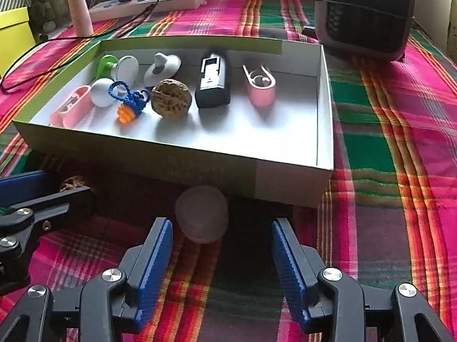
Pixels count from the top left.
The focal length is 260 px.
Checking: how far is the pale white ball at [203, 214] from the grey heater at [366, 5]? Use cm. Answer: 26.7 cm
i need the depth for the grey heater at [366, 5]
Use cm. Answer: 21.3 cm
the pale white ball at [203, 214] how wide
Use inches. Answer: 1.1 in
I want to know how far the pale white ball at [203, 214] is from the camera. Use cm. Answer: 13.0 cm
